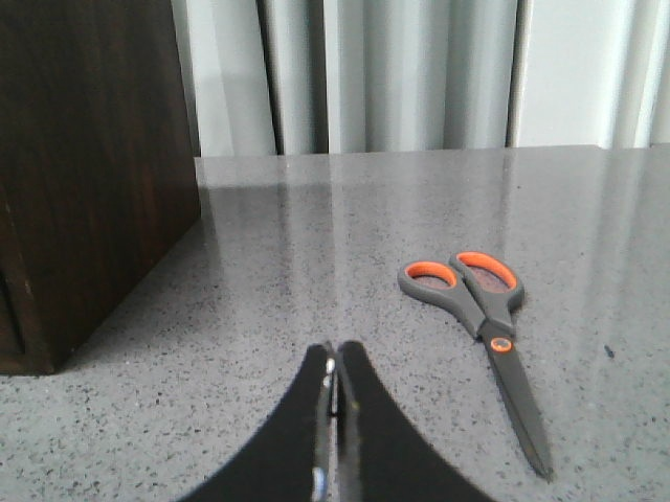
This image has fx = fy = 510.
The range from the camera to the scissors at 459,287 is 13in.
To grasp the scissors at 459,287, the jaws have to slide right.
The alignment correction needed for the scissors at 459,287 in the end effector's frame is 3in to the right and 3in down.
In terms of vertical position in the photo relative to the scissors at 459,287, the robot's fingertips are further down.
